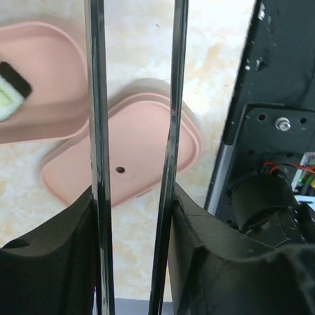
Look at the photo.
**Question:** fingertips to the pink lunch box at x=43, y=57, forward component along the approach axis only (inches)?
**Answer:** ~6.3 inches

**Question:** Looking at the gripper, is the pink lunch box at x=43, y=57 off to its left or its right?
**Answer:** Left

